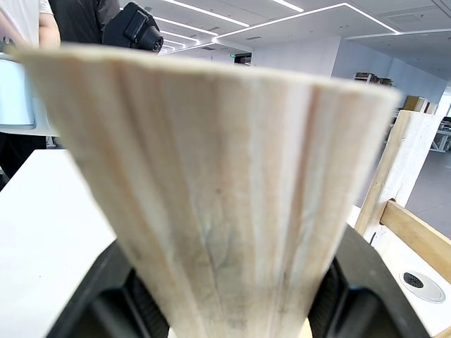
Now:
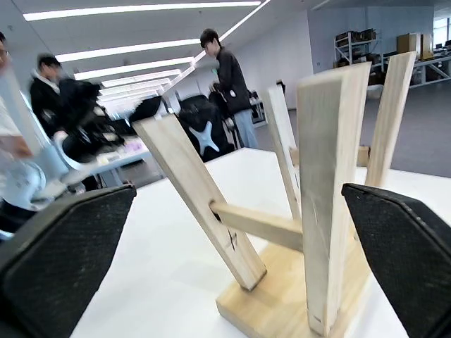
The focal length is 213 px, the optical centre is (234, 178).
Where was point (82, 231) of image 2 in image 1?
on the gripper
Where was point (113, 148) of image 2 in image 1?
moved
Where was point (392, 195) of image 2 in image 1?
on the gripper
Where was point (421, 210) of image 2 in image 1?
on the gripper
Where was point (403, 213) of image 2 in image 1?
on the gripper
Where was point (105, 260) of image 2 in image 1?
on the gripper
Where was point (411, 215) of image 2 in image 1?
on the gripper
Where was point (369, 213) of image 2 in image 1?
on the gripper
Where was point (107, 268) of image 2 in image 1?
on the gripper
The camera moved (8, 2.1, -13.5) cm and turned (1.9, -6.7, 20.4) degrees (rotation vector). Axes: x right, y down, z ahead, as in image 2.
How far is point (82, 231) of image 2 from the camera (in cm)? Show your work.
Match in image 1: it moves with the camera, so can't triangulate
Estimated depth ≈ 6.7 cm
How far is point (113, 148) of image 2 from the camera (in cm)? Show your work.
Match in image 1: it moved, so can't triangulate
Estimated depth ≈ 32.3 cm
